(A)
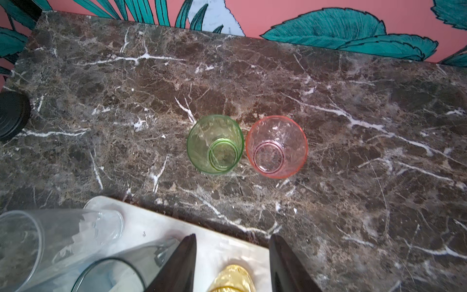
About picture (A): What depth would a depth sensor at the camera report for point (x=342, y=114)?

~31.8 cm

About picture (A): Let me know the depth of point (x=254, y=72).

~35.5 cm

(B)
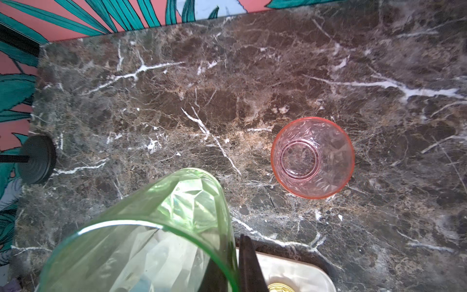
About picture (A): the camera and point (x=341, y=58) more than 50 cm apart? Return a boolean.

false

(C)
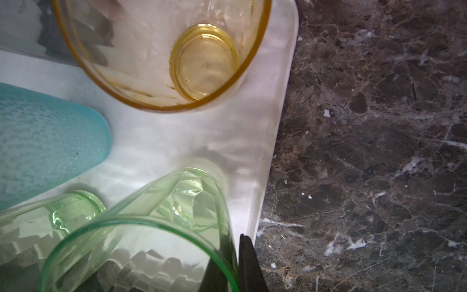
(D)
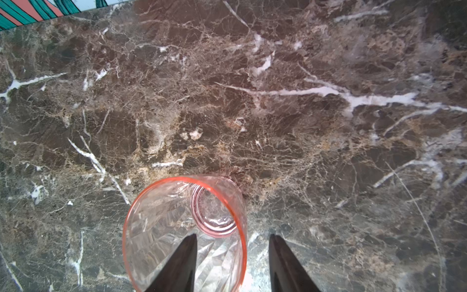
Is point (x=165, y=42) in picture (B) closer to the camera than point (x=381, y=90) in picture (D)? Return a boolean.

false

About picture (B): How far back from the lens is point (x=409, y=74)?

~23.6 cm

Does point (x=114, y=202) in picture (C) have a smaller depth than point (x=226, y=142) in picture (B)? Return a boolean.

true

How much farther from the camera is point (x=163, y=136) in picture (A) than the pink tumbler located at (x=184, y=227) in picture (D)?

14.6 cm

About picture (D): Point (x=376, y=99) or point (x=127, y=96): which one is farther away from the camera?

point (x=127, y=96)

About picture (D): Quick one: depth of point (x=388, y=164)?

~15.9 cm

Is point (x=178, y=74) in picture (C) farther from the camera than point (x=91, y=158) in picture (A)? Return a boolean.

false

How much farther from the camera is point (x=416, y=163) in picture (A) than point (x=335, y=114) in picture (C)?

13.2 cm

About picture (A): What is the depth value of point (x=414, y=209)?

~27.3 cm

